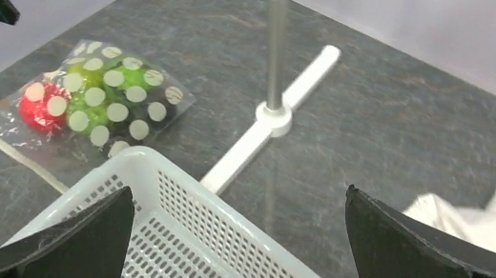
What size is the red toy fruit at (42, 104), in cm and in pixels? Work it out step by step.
Real size ~ 7.6 cm
Endpoints: (38, 131), (47, 83)
Size in the image = sqrt((47 - 38)**2 + (131 - 83)**2) = 49 px
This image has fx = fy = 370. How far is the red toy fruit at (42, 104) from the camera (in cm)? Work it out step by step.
Distance = focal length * real size / size in the image = 370 * 7.6 / 49 = 57.4 cm
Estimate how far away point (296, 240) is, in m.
0.492
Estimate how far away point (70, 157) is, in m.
0.585
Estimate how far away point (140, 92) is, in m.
0.559
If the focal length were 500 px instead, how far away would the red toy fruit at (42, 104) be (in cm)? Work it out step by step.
Distance = focal length * real size / size in the image = 500 * 7.6 / 49 = 77.6 cm
